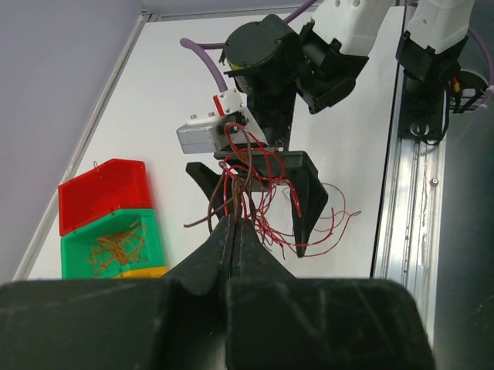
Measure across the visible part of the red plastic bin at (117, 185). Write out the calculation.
True size ~ 18.5 cm
Opposite edges: (58, 206), (147, 178)
Size in the image = sqrt((147 - 58)**2 + (206 - 178)**2) = 93 px
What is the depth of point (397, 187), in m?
0.514
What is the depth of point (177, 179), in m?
0.651
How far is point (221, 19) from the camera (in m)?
0.800
